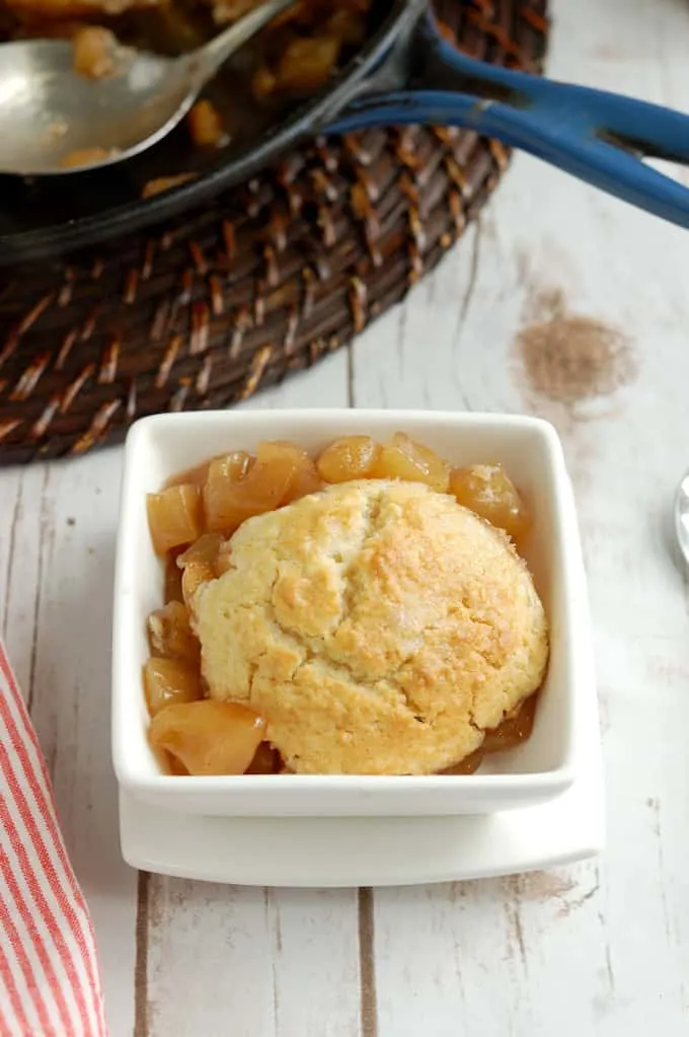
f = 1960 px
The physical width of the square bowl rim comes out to 106 mm.
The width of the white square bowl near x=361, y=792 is 119 mm.
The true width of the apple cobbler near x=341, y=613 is 98 mm.
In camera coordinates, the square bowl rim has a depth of 454 mm.
